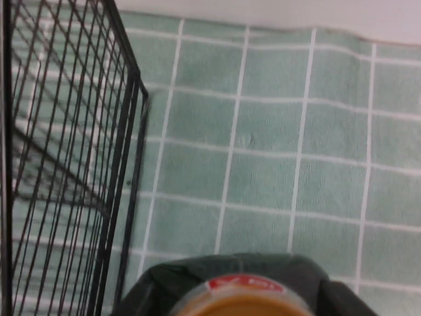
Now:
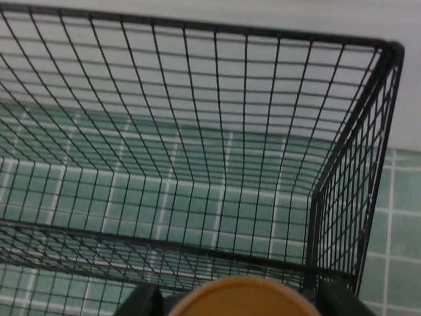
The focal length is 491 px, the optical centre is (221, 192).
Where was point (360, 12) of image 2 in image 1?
out of view
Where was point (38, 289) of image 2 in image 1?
out of view
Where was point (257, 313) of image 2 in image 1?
moved
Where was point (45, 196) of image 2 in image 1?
out of view
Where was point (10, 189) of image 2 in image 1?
out of view
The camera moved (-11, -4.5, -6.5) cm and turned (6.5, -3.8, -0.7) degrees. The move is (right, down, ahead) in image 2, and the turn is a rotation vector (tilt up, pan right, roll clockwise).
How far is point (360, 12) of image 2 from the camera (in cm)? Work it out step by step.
Match in image 1: out of view, so can't triangulate
Estimated depth ≈ 29.1 cm
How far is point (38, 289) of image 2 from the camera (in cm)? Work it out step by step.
Match in image 1: out of view, so can't triangulate
Estimated depth ≈ 42.7 cm
